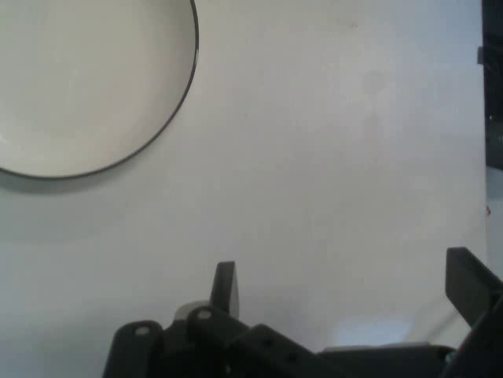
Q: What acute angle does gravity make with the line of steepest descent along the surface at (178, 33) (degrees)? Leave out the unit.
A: 65
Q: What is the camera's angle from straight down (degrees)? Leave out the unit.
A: 7
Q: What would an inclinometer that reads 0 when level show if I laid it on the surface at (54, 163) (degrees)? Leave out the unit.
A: 23
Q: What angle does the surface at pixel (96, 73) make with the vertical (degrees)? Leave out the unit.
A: 88
